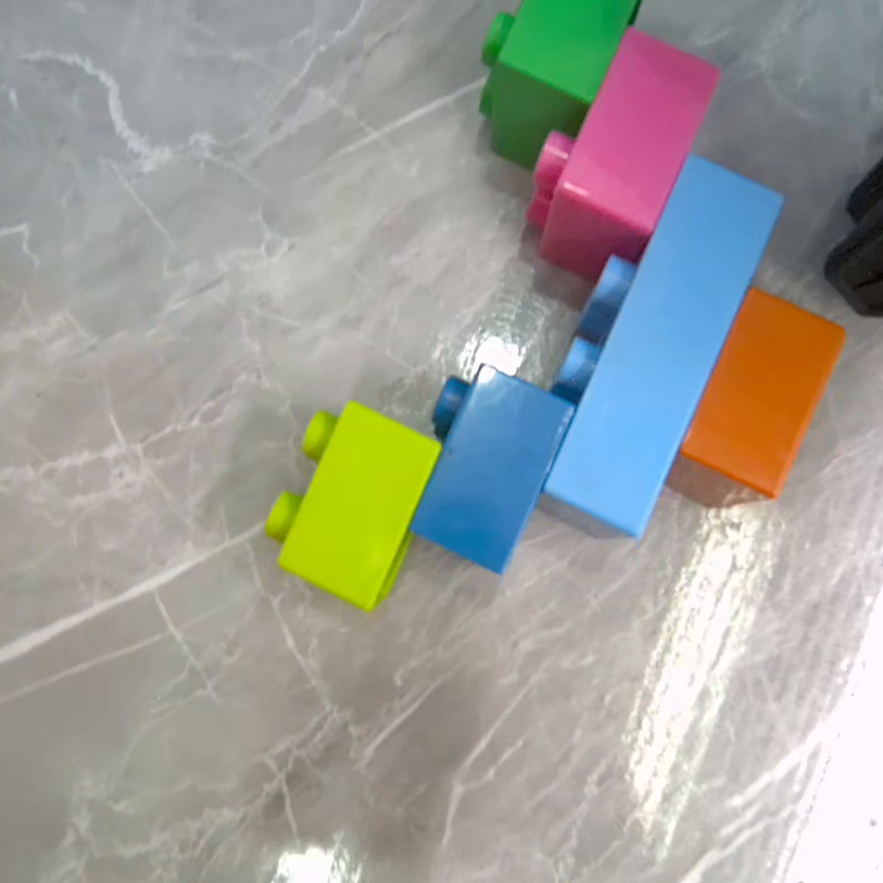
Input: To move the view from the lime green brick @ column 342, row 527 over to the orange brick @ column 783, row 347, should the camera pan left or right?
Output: right
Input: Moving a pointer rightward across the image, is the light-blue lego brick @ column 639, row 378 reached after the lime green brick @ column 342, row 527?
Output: yes
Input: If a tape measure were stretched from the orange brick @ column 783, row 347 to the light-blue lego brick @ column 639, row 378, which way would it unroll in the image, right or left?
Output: left
